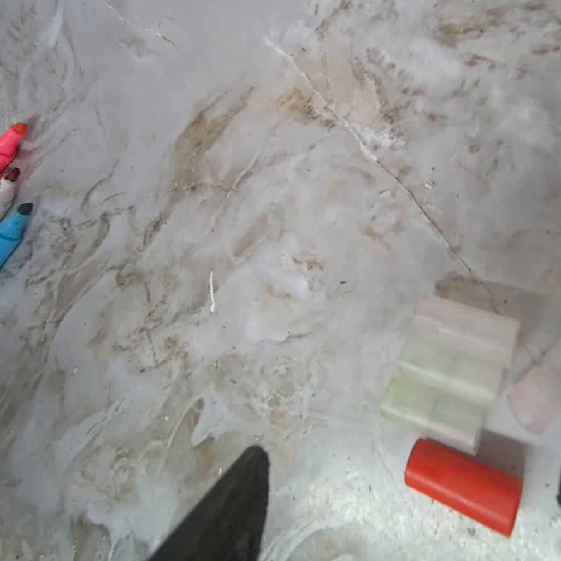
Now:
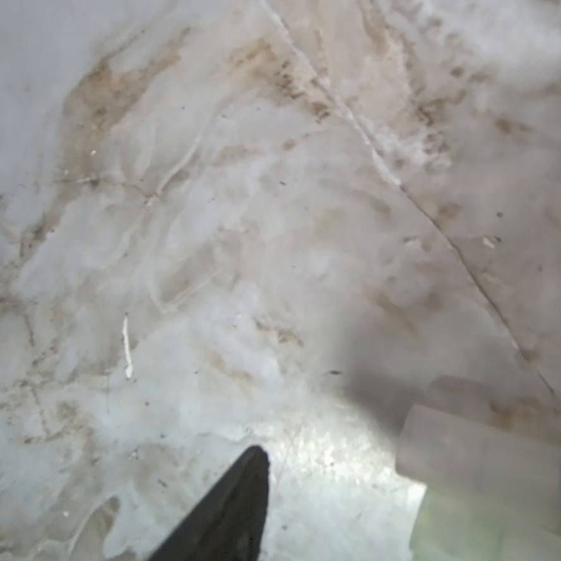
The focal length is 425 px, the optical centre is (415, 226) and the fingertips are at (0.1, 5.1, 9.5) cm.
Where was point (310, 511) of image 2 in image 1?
[329, 379]
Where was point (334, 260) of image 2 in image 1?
[340, 211]
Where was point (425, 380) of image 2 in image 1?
[396, 277]
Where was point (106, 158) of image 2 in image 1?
[201, 171]
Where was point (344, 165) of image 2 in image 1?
[344, 153]
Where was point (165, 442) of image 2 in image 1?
[235, 351]
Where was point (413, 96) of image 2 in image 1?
[381, 108]
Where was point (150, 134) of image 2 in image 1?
[229, 152]
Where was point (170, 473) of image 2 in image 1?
[238, 373]
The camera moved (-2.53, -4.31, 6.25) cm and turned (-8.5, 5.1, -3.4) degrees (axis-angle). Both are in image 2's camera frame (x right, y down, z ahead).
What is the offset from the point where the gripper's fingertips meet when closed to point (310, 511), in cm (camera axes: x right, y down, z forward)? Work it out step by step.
Same point in image 1: (329, 379)
Lens distortion: small
Without the rotation = (329, 379) rotated by (8.5, -5.1, 3.4) degrees = (286, 307)
Parallax in y = 307 - 511 = -204 px
Pixels from centre = 307 - 226 = 81 px
Depth = (focal length × move down - pixels from centre × move ahead) / parallax = (425 × (-4.31) - 81 × 6.25) / (-204) = (-1831.75 - 506.25) / (-204) = -2338 / (-204) = 11.5 cm
Right of the camera ≈ -2.8 cm
Down from the camera ≈ 7.2 cm
From the fingertips = (right, down, depth) - fingertips = (-2.8, 7.2, 11.5) - (0.1, 5.1, 9.5) = (-2.9, 2.1, 2.0) cm
Would the fingertips close on that exact spot? no
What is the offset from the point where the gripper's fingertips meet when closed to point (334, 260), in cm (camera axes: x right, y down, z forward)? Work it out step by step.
Same point in image 1: (340, 211)
Lens distortion: small
Without the rotation = (340, 211) rotated by (8.5, -5.1, 3.4) degrees = (302, 140)
Parallax in y = 140 - 260 = -120 px
Pixels from centre = 140 - 226 = -86 px
Depth = (focal length × move down - pixels from centre × move ahead) / parallax = (425 × (-4.31) - (-86) × 6.25) / (-120) = (-1831.75 - (-537.5)) / (-120) = -1294.25 / (-120) = 10.8 cm
Right of the camera = (x - centre x) × depth / focal length = (334 - 415) × 10.8 / 425 = -2.1 cm
Down from the camera = (y - centre y) × depth / focal length = (260 - 226) × 10.8 / 425 = 0.9 cm
From the fingertips = (right, down, depth) - fingertips = (-2.1, 0.9, 10.8) - (0.1, 5.1, 9.5) = (-2.2, -4.2, 1.3) cm
Would the fingertips close on that exact spot? no
